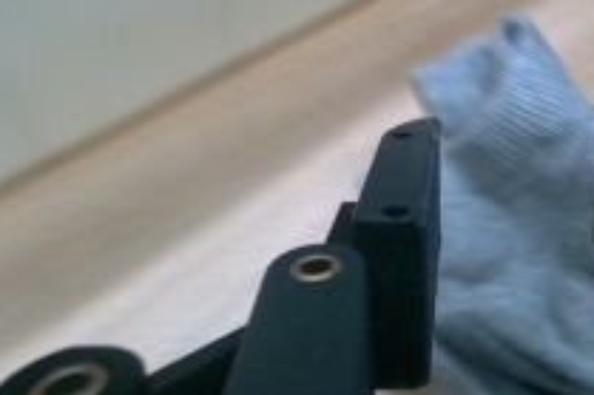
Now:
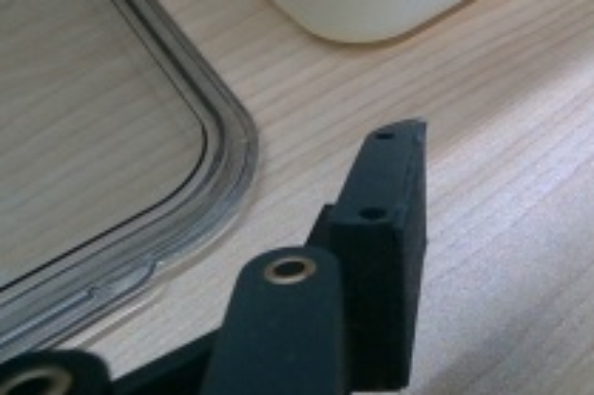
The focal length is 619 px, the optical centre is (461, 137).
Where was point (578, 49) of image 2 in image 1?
[137, 250]
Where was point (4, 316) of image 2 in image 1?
out of view
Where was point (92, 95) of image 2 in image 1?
out of view
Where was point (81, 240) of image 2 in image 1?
out of view
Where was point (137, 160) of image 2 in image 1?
out of view
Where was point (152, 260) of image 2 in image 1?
out of view
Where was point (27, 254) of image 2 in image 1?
out of view
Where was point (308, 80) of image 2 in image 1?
out of view
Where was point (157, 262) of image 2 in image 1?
out of view
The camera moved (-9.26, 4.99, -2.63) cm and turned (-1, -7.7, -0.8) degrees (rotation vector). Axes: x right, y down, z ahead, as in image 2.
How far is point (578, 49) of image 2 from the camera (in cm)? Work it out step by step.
Same point in image 1: (137, 250)
Lens distortion: small
With the camera's turn undone = (137, 250) rotated by (1, 7.7, 0.8) degrees = (236, 229)
Shift in x = 236 - 578 = -342 px
Pixels from centre = 236 - 461 = -225 px
Depth = (focal length · move right - pixels from centre · move ahead) / shift = (619 · (-9.26) - (-225) · (-2.63)) / (-342) = (-5731.94 - 591.75) / (-342) = -6323.69 / (-342) = 18.5 cm
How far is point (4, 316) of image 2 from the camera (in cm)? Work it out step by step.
Same point in image 1: out of view, so can't triangulate
Depth by eye ≈ 12.8 cm
